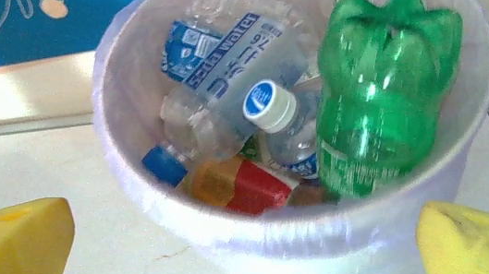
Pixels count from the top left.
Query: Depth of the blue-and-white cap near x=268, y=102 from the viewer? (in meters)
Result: 0.236m
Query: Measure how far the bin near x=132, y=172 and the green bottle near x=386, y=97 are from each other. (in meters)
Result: 0.140m
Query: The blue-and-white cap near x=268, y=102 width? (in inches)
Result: 1.4in
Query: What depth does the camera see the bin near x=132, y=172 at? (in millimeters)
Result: 204mm
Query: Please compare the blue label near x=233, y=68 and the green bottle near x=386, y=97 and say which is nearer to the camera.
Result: The green bottle
